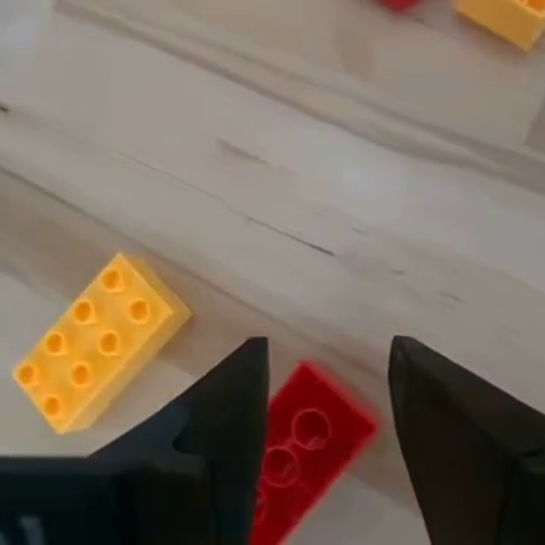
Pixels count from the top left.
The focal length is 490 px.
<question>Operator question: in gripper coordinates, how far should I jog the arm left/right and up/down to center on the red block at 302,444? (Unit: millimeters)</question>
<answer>left 5, down 51</answer>
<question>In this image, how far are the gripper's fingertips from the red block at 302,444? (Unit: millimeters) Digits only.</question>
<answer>60</answer>
